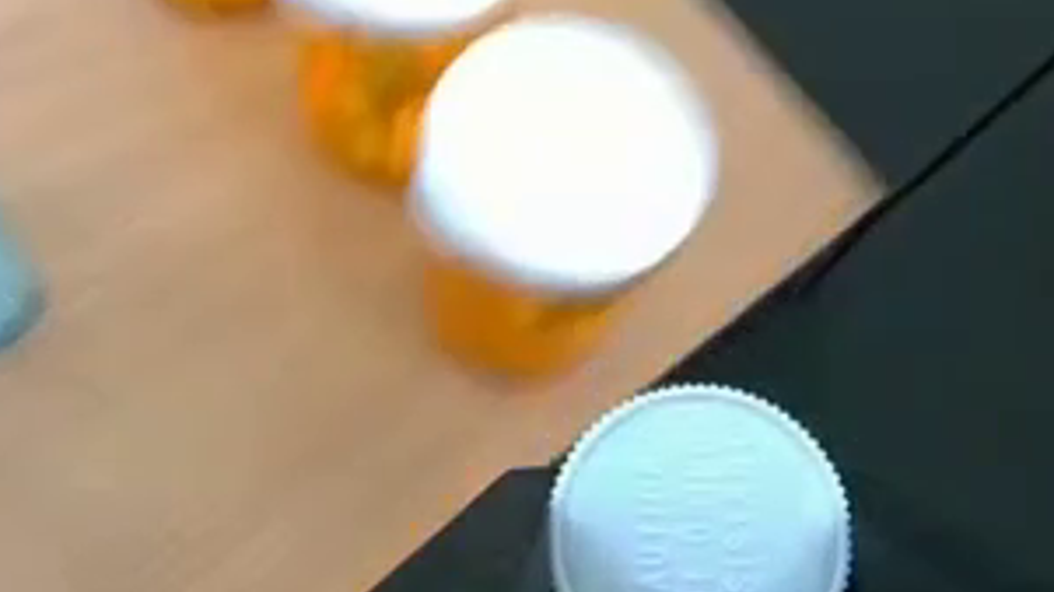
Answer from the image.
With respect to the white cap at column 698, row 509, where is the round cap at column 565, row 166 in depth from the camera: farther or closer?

farther

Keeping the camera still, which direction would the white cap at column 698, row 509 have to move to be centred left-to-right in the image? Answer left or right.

left

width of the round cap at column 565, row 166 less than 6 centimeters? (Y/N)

Y

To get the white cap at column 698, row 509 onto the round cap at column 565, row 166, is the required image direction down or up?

up

